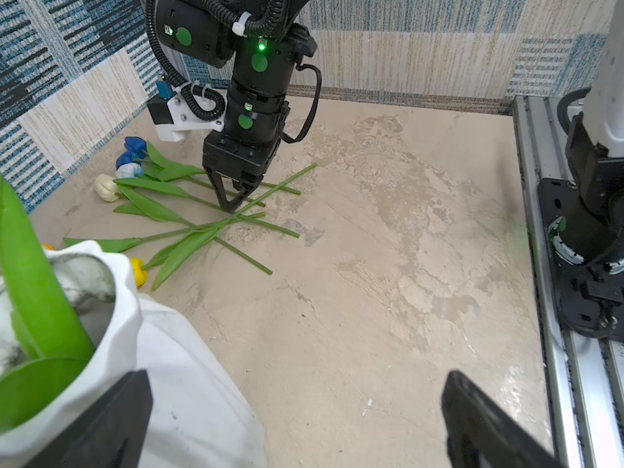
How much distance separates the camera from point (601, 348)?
1.106ft

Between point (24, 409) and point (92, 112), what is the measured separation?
669mm

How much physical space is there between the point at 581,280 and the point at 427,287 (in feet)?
0.498

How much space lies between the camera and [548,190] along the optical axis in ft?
1.445

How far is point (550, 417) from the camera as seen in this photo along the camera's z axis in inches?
12.13

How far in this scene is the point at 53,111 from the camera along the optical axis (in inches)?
20.93

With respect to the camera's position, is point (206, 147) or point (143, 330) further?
point (206, 147)

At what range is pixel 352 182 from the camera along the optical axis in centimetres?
48.7

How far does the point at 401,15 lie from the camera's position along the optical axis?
540 millimetres

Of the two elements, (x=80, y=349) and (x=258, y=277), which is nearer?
(x=80, y=349)

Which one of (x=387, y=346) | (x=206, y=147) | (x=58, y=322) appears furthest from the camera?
(x=387, y=346)

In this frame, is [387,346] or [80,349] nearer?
[80,349]

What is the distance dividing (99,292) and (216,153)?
0.211 m

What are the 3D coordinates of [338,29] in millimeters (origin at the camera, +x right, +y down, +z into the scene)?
(48, -362, 589)

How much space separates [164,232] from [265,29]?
31.4 cm

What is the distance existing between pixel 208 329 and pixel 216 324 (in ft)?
0.033

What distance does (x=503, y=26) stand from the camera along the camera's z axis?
512 mm

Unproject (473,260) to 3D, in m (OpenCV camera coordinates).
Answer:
(0.186, 0.026, 0.396)

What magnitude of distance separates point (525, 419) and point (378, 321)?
5.46 inches

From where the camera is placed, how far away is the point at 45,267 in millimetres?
121

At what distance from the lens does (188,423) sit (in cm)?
14.9

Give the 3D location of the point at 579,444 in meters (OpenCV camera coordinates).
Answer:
(0.217, 0.158, 0.297)

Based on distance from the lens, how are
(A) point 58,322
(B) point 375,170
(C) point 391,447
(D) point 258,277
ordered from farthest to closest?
(B) point 375,170 > (D) point 258,277 > (C) point 391,447 > (A) point 58,322
